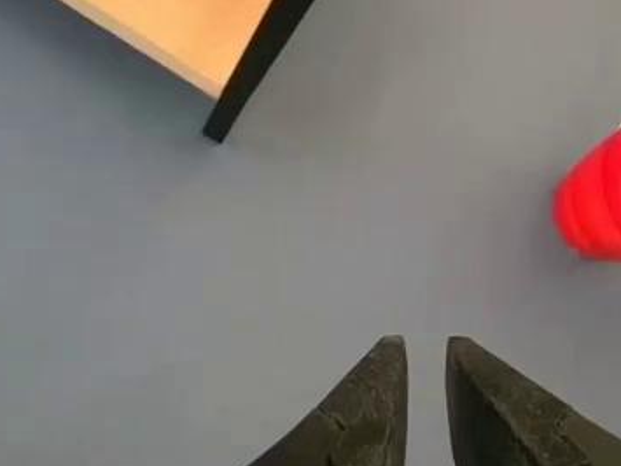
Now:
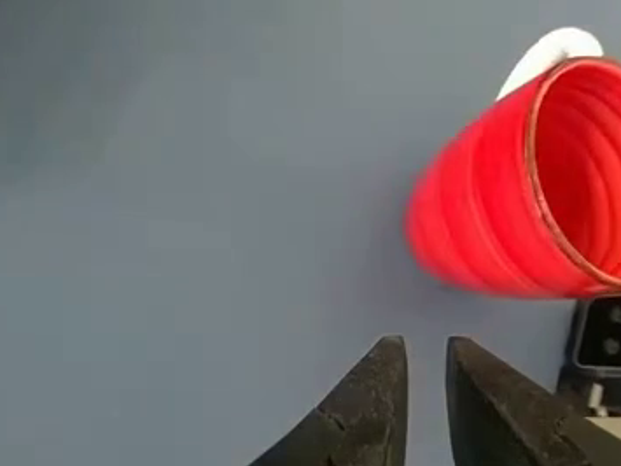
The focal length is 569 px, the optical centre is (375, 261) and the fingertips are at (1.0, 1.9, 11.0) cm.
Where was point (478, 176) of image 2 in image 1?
out of view
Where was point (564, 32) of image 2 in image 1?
out of view
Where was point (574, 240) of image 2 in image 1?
out of view
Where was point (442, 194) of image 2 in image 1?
[603, 178]
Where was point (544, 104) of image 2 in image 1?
out of view
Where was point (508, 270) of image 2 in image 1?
out of view
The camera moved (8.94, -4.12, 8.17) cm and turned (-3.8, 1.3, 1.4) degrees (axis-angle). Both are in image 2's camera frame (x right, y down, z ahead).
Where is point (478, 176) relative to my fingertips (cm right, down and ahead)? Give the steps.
In image 1: out of view, so can't triangulate
Estimated depth ≈ 20.4 cm
Right of the camera = (x - centre x) · depth / focal length = (478 - 375) · 20.4 / 569 = 3.7 cm
Down from the camera = (y - centre y) · depth / focal length = (176 - 261) · 20.4 / 569 = -3.0 cm
From the fingertips = (right, down, depth) - fingertips = (3.7, -3.0, 20.4) - (1.0, 1.9, 11.0) = (2.7, -4.9, 9.4) cm
Between the fingers? no
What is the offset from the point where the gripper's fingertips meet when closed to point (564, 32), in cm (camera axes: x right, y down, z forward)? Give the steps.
In image 1: out of view, so can't triangulate
Estimated depth ≈ 23.8 cm
Right of the camera ≈ 8.0 cm
Down from the camera ≈ -9.7 cm
From the fingertips = (right, down, depth) - fingertips = (8.0, -9.7, 23.8) - (1.0, 1.9, 11.0) = (7.0, -11.6, 12.8) cm
Between the fingers? no
